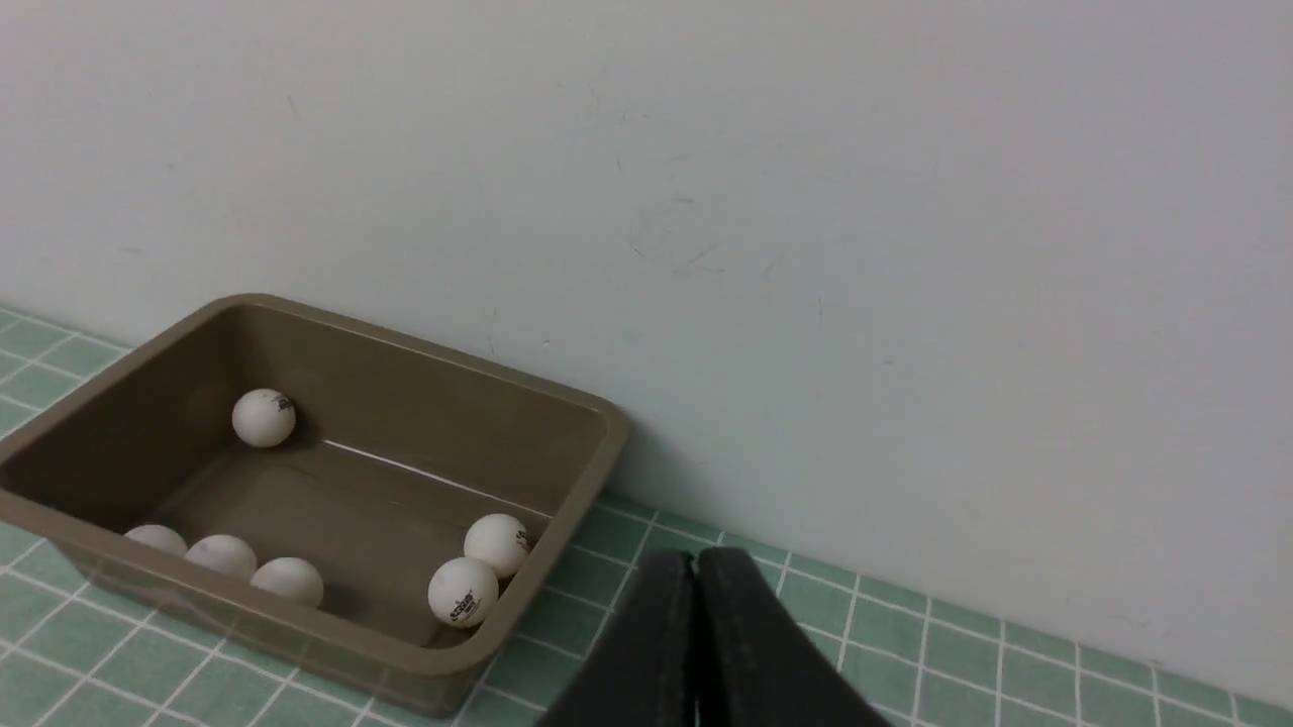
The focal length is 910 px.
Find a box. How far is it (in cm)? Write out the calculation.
Location: (441, 440)
Endpoints: (236, 639), (359, 322)
Span in pixels = sqrt((359 - 236)^2 + (639 - 322)^2) = 340 px
True span: about 21.4 cm
Depth = focal length * true span / span in pixels = 910 * 21.4 / 340 = 57.3 cm
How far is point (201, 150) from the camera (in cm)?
58.6
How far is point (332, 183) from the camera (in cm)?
57.0
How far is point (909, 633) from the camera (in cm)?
58.3
